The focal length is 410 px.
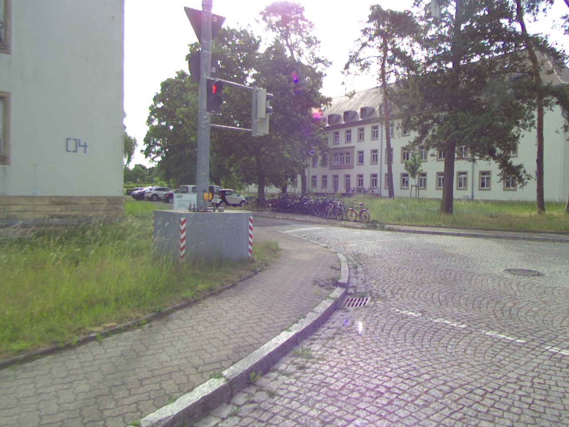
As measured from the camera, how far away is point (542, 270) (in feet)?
24.8

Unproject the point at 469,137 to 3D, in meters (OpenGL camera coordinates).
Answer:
(7.24, 2.85, -15.30)

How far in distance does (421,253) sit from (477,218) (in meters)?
9.66

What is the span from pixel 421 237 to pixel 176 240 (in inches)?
360

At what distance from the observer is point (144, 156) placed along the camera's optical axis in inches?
2117

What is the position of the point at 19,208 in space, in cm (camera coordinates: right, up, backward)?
(-866, 19, -1421)

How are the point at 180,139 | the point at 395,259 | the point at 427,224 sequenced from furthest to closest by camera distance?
the point at 180,139
the point at 427,224
the point at 395,259

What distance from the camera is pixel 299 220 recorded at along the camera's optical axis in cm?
2059

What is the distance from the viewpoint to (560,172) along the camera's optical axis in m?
38.0

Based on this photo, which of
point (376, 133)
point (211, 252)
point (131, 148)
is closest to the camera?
point (211, 252)

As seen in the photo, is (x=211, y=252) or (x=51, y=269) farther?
(x=211, y=252)

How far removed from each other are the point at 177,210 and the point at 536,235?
13001mm

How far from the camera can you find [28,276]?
5797 mm

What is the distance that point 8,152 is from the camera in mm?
13965

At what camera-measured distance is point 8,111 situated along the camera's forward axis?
13906mm

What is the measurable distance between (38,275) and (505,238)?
13.7m

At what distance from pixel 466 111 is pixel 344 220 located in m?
8.30

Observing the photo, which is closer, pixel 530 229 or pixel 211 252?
pixel 211 252

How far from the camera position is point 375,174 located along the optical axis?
198ft

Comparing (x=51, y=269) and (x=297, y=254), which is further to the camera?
(x=297, y=254)

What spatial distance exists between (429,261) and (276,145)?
23921 millimetres

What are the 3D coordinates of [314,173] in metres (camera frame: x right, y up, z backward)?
(5.47, 6.75, -71.33)

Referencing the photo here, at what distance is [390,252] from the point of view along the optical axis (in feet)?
34.7
